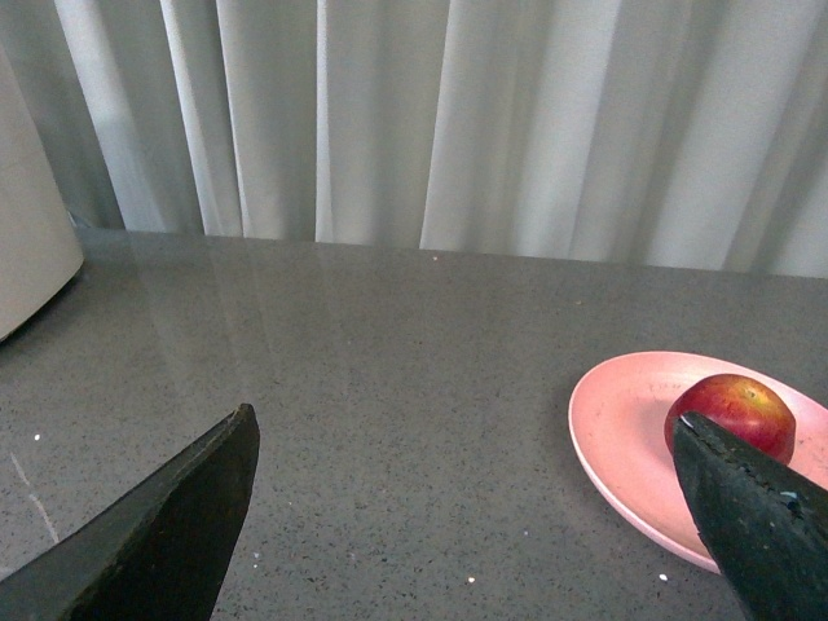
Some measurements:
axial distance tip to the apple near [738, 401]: 8.1 in.
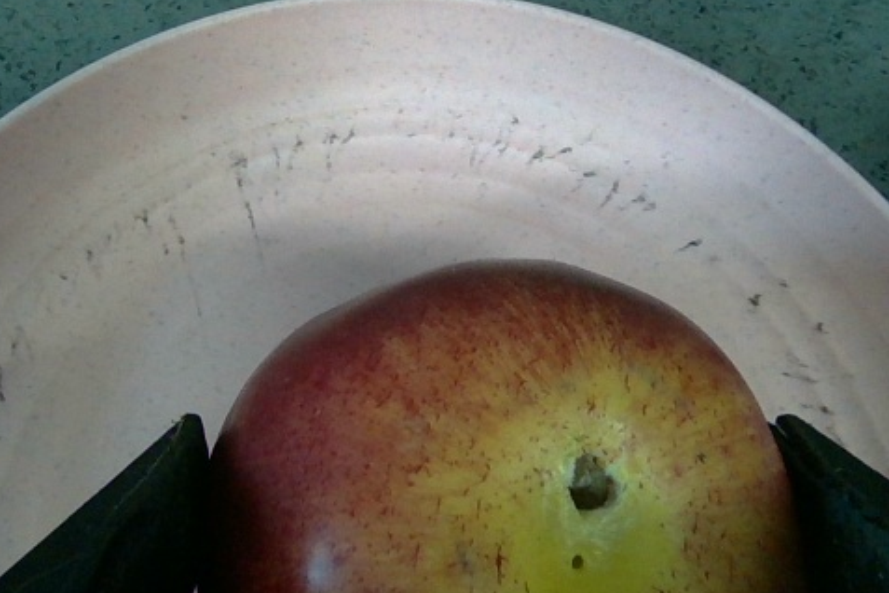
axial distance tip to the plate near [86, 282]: 2.2 in.
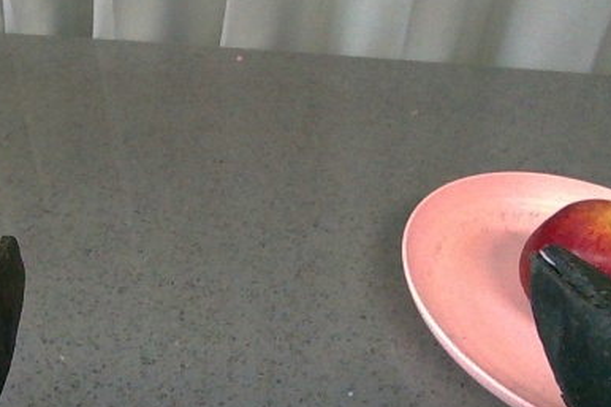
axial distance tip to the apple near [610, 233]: 8.1 in.
